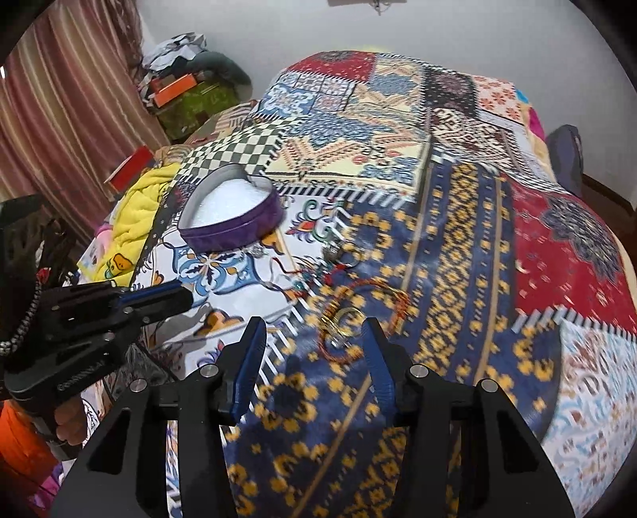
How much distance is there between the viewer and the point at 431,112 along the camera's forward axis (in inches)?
16.10

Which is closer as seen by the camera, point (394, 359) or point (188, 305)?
point (394, 359)

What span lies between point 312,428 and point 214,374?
77 mm

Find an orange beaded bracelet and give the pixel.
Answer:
[358,319]

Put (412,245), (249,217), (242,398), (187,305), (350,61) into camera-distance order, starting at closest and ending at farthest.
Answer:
(242,398) < (187,305) < (412,245) < (249,217) < (350,61)

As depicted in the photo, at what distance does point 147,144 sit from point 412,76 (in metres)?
1.739

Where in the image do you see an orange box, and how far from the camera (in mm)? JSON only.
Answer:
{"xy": [175, 90], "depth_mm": 1037}

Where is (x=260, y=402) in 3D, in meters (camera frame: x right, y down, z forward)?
(-0.030, 0.083, 0.129)

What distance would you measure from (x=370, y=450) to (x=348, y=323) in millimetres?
84

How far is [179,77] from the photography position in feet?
3.336

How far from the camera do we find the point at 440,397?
0.196 feet

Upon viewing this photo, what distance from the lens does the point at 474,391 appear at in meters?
0.063

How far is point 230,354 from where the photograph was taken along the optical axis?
8.7cm

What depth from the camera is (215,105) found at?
1.289m

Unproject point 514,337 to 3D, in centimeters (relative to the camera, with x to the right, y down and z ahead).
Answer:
(12.2, 4.4, 10.4)

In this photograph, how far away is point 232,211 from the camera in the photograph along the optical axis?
0.705ft

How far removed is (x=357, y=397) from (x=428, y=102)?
57.3cm

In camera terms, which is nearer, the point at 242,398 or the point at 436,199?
the point at 242,398

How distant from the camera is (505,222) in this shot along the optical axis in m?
0.155
